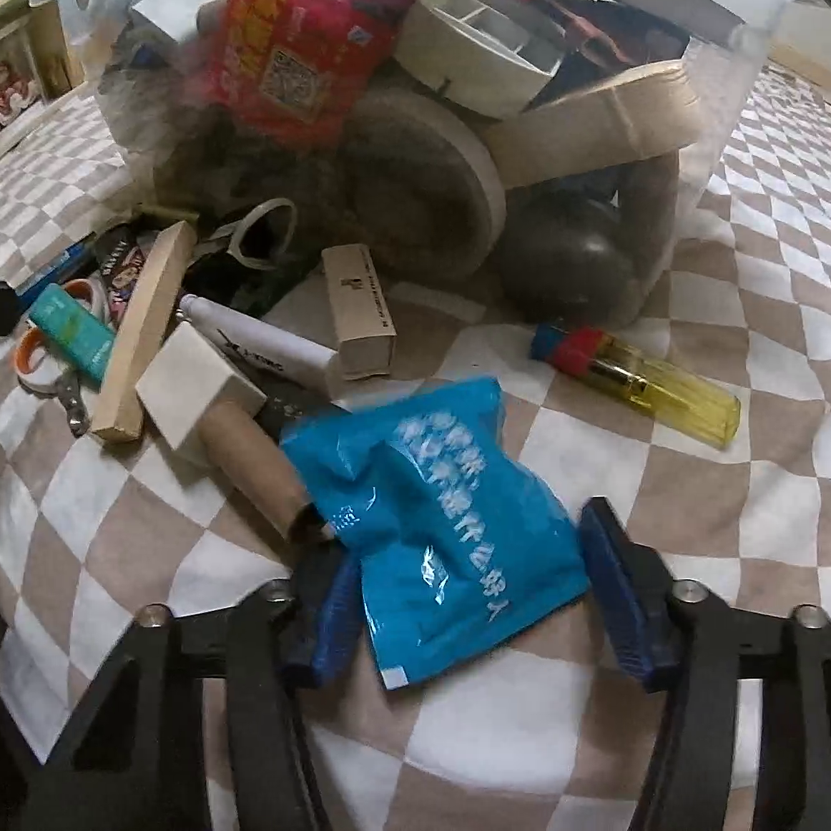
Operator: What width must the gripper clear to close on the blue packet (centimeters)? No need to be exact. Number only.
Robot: 5
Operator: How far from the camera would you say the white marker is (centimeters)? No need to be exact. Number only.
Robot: 14
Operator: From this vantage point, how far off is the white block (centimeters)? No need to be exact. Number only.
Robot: 12
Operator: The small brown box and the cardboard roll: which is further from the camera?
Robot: small brown box
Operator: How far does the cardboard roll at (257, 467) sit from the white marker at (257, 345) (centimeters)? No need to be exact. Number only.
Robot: 5
